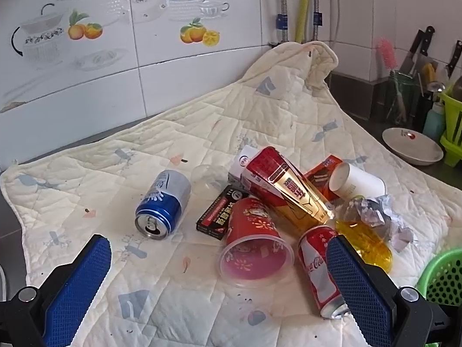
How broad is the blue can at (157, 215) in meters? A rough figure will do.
0.06 m.
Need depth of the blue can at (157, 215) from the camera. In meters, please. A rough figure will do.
0.37 m.
